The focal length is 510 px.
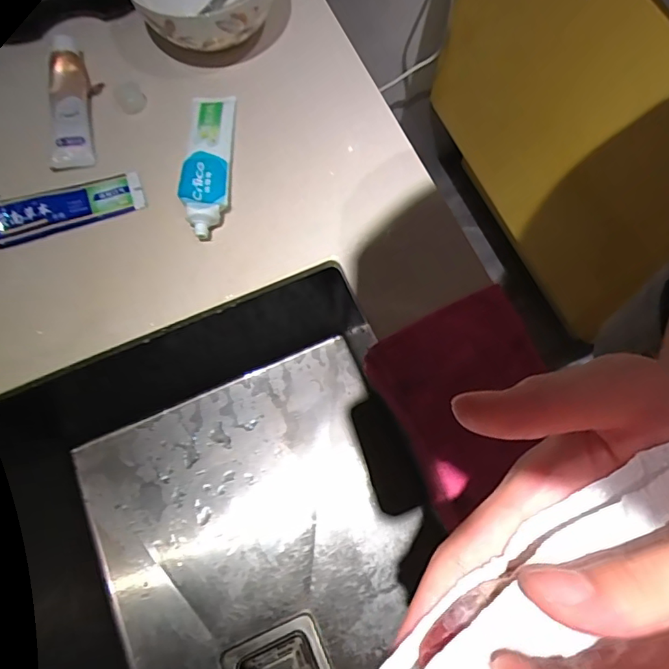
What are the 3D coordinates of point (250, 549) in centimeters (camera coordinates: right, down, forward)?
(-10.1, 25.9, 60.8)

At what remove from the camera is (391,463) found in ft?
2.054

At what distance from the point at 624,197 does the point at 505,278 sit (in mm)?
686

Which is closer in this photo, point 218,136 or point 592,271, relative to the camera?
point 218,136

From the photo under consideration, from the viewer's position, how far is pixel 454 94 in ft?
3.704

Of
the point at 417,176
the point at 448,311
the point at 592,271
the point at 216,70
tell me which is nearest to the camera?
the point at 448,311

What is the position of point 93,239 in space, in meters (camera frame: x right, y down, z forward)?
(-0.230, -0.091, 0.484)

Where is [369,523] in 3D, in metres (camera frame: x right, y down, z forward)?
(0.043, 0.227, 0.610)

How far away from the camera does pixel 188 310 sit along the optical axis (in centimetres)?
45.4

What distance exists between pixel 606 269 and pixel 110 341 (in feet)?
2.436

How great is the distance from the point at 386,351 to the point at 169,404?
0.343 m

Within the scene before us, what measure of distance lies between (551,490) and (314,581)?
0.492m

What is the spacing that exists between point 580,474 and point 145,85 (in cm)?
56.6

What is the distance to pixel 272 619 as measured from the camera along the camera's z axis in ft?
1.924

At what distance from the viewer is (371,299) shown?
461mm

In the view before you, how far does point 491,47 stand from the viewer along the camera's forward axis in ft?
3.428

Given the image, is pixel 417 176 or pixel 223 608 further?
pixel 223 608

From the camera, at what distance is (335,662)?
0.572 m

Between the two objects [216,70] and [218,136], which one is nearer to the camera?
[218,136]

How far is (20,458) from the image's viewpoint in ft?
2.014

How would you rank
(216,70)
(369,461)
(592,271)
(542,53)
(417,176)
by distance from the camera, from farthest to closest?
(542,53), (592,271), (369,461), (216,70), (417,176)

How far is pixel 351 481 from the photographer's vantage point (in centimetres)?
62.5

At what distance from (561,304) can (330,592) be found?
2.300ft
